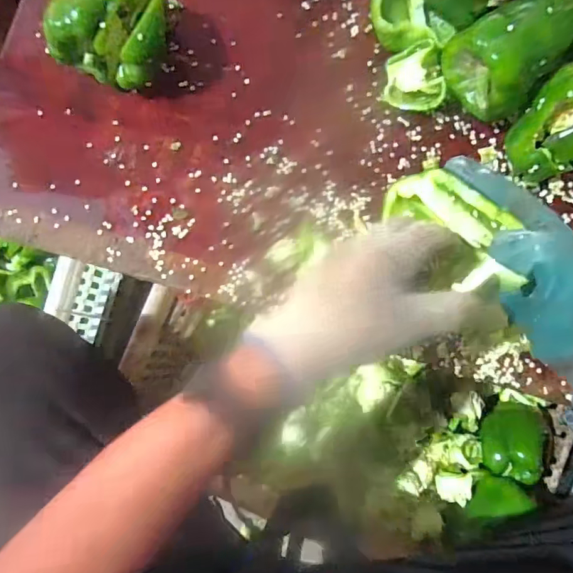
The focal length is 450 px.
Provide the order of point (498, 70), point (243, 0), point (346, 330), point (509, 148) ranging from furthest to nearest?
point (243, 0), point (509, 148), point (498, 70), point (346, 330)

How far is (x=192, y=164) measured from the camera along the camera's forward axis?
0.44 metres

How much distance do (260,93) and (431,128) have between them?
0.16m

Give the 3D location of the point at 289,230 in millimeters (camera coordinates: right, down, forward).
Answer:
(2, -50, 423)

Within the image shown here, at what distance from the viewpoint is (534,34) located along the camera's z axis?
1.224ft

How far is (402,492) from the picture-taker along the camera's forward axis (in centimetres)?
48.5

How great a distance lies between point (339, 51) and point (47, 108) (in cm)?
28.5

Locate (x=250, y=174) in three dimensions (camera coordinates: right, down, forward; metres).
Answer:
(-0.035, -0.104, 0.436)

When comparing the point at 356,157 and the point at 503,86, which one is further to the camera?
the point at 356,157

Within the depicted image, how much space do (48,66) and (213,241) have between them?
0.23 metres

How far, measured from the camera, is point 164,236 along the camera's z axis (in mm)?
428

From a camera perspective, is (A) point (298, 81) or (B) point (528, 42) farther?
(A) point (298, 81)

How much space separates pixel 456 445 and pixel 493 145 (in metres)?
0.33

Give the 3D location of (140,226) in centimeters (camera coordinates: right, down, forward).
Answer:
(-13.8, -5.5, 43.0)

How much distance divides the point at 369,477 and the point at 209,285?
0.27 meters

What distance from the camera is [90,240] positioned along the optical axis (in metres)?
0.43

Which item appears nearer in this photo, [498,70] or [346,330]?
[346,330]

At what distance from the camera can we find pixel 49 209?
43.8 cm

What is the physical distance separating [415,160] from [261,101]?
15.5cm

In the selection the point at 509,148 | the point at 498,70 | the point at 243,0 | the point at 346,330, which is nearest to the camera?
the point at 346,330

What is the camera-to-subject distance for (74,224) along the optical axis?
43.4 centimetres

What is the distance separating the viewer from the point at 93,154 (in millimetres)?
443

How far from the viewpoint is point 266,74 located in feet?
1.48
